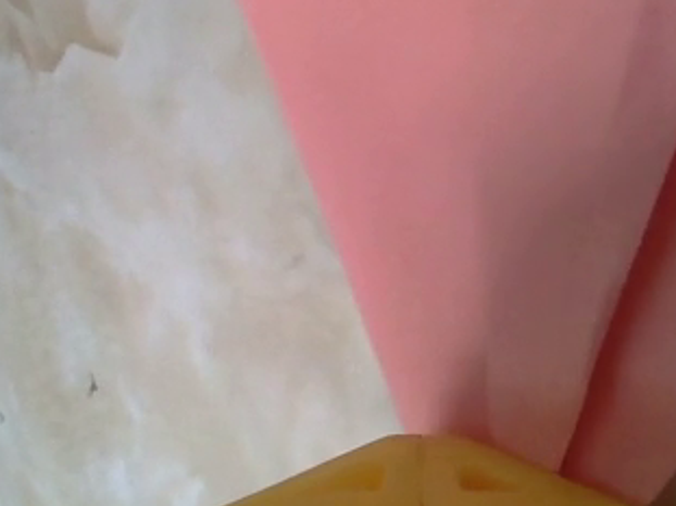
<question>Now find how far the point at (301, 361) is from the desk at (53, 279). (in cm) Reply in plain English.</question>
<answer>About 8.3 cm, straight-line.</answer>
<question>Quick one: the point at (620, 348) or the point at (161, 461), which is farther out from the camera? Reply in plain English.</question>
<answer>The point at (161, 461) sits farther back.</answer>
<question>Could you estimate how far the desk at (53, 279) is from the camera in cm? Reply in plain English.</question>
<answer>Looks like 18.2 cm.</answer>
